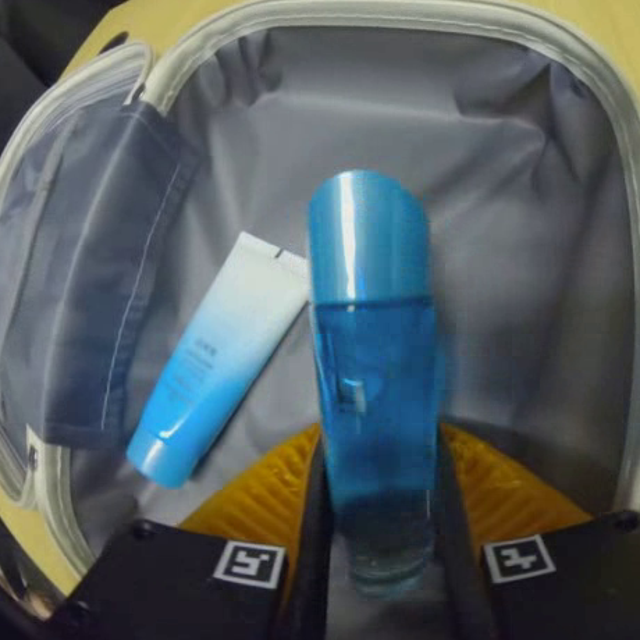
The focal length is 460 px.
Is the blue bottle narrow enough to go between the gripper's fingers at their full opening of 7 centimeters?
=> yes
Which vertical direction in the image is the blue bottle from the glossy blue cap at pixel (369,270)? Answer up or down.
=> down
